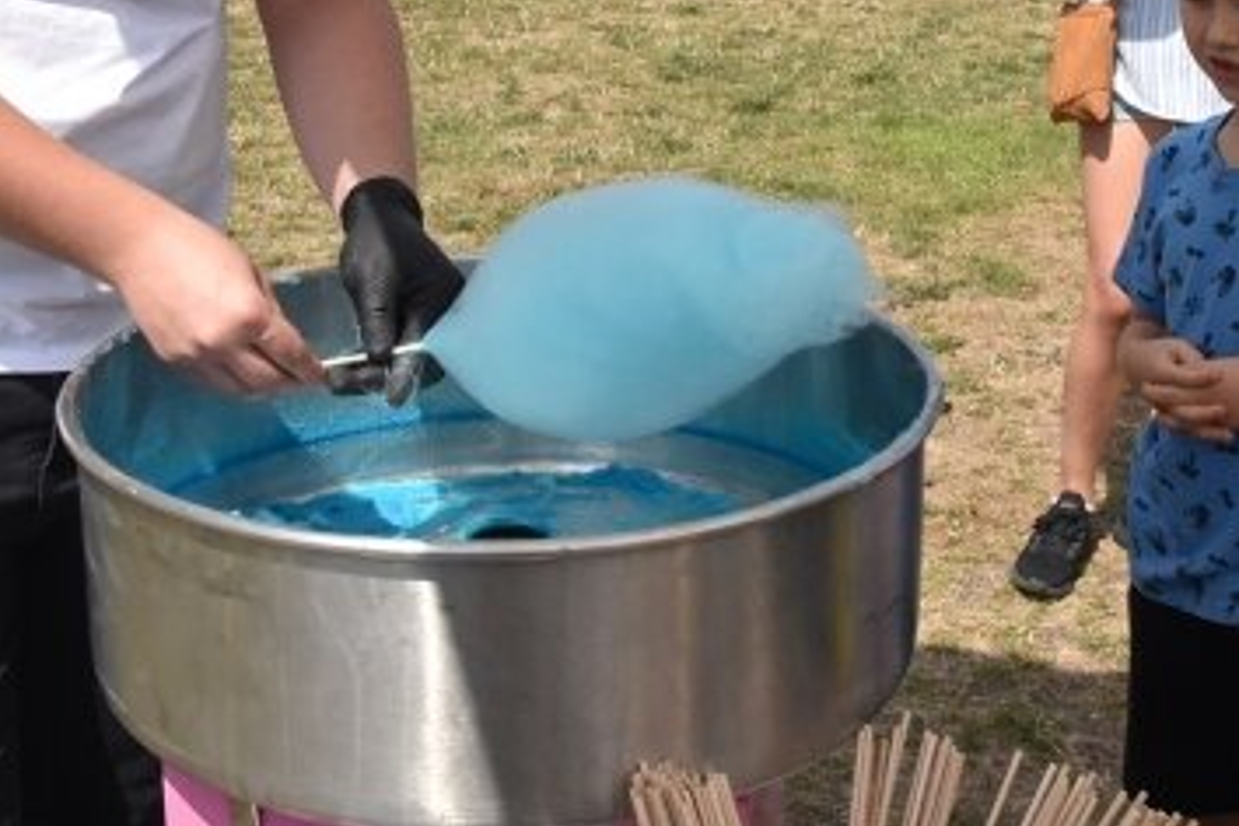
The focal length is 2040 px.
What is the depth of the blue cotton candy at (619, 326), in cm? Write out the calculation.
Edges: (471, 400), (820, 206)
Real span ≈ 25.9 cm
Span in pixels = sqrt((820 - 471)^2 + (400 - 206)^2) = 399 px
Depth = focal length * real span / span in pixels = 2040 * 25.9 / 399 = 132.4 cm
